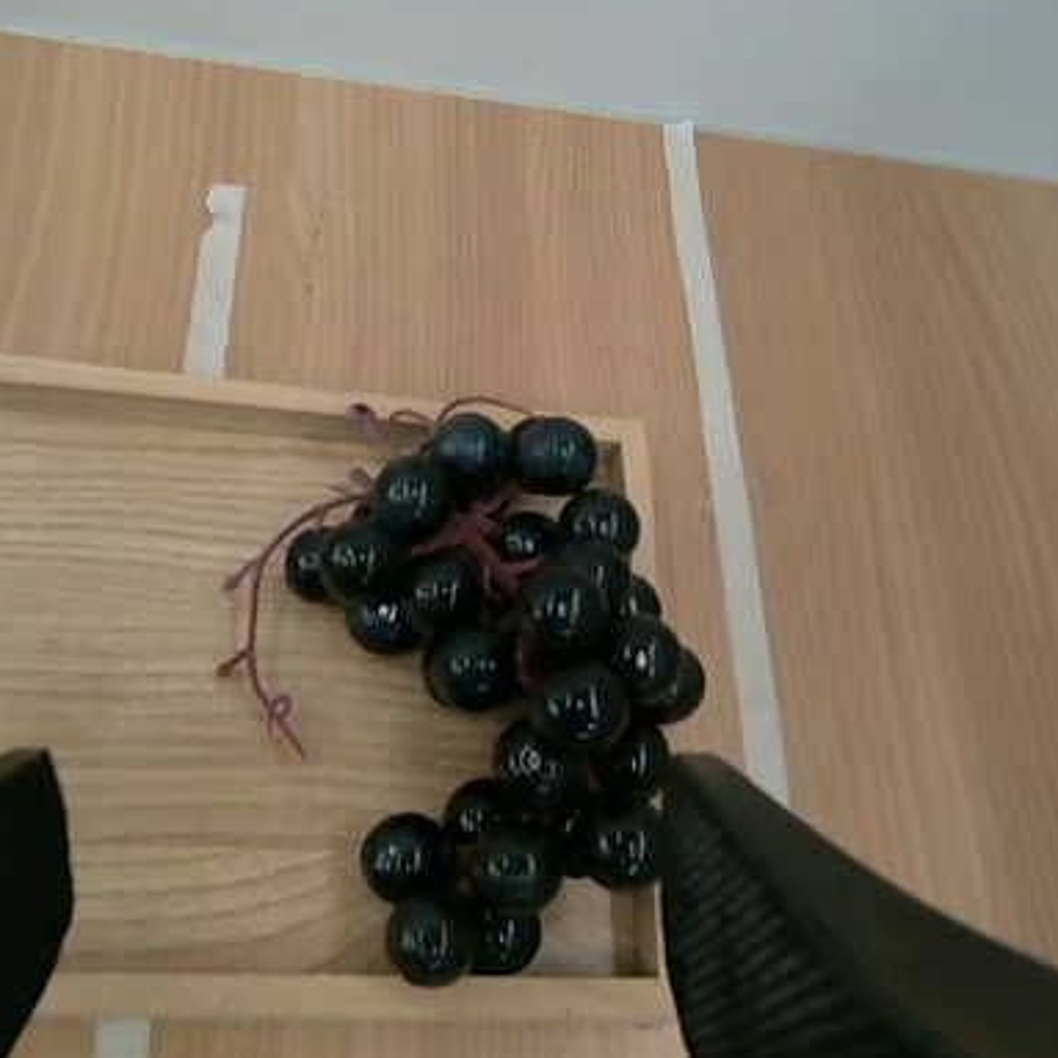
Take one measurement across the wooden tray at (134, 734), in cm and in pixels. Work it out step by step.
Real size ≈ 15.7 cm
Edge pixels: (106, 1016), (170, 378)
Apparent size = √((170 − 106)² + (1016 − 378)²) = 641 px
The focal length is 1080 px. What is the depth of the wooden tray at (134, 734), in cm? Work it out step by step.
Distance = focal length × real size / apparent size = 1080 × 15.7 / 641 = 26.5 cm
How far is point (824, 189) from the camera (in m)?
0.41
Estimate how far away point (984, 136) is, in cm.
41.7
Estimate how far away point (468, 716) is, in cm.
27.9
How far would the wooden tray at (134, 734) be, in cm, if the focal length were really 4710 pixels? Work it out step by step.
Distance = focal length × real size / apparent size = 4710 × 15.7 / 641 = 115.4 cm
